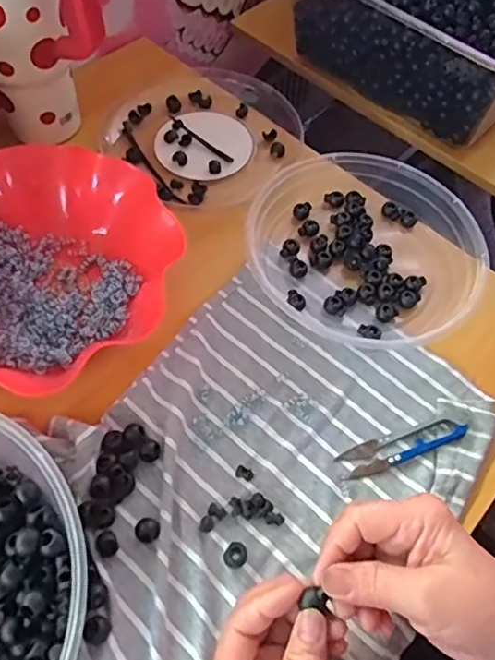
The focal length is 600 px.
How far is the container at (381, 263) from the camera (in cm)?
53.2
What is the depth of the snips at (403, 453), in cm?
44.9
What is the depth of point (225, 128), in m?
0.613
